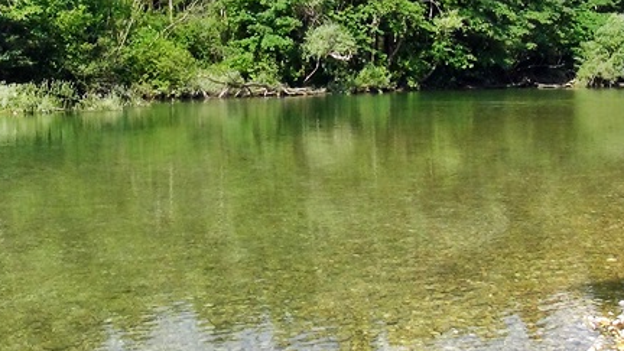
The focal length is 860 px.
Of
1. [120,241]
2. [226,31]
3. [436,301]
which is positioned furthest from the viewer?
[226,31]

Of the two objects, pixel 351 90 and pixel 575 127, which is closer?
pixel 575 127

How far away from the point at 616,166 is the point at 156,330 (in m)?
11.5

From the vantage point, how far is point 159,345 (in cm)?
686

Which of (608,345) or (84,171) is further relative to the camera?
(84,171)

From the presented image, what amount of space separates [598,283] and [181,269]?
4.16 meters

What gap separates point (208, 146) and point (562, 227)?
11.5 metres

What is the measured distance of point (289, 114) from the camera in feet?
103

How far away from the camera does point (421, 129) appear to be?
81.2 ft

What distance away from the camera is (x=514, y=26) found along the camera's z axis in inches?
1941

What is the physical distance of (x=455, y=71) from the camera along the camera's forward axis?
49973 mm

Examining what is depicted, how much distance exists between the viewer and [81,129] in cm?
2557

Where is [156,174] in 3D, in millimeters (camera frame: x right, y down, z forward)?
(-2914, -41, 16066)

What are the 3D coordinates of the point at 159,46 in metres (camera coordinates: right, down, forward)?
(-6.96, -5.87, 38.53)

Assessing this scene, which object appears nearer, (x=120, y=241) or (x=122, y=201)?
(x=120, y=241)

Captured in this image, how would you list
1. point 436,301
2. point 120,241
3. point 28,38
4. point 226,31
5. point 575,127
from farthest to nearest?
point 226,31 → point 28,38 → point 575,127 → point 120,241 → point 436,301

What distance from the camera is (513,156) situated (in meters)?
18.0

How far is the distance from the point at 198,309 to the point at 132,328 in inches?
29.1

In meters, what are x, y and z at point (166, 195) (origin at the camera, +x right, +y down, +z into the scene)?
(-2.33, 0.31, 13.76)

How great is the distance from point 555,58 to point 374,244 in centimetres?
4698

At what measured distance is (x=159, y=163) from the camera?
17.5m

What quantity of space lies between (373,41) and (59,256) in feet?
124

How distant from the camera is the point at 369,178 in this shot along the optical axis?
50.7ft
